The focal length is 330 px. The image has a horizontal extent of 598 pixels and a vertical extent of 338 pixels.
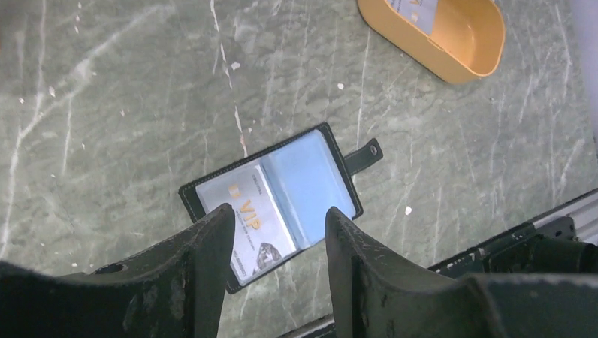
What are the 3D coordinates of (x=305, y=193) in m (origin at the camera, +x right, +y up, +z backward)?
(0.006, -0.023, -0.308)

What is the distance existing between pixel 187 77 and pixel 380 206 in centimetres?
23.5

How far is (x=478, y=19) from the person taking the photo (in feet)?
1.352

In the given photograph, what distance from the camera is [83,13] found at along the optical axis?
9.80 inches

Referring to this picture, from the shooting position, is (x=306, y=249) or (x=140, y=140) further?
(x=306, y=249)

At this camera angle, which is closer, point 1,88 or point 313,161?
point 1,88

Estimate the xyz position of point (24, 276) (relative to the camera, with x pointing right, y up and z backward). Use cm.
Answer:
(-3.2, -1.2, -3.7)

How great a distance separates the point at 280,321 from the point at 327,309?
5.0 centimetres

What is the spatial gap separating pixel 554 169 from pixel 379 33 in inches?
14.33

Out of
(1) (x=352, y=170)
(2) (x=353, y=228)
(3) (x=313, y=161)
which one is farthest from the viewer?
(1) (x=352, y=170)

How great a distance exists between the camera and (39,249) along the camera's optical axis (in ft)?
0.748

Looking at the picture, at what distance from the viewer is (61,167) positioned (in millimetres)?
237

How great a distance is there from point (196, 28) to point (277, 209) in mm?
177

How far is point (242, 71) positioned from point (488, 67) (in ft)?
0.973

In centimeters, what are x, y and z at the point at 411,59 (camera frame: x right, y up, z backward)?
(13.3, 13.0, -38.8)

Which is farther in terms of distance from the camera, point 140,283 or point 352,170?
point 352,170

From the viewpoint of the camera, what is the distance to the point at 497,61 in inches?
15.17

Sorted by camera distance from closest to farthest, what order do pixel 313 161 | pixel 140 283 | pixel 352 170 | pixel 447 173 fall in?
pixel 140 283
pixel 313 161
pixel 352 170
pixel 447 173

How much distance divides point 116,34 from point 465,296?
0.995 ft

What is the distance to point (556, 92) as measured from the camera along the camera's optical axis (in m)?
0.512

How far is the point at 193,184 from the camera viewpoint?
0.889 ft

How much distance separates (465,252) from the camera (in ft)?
1.340

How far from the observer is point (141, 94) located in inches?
10.36
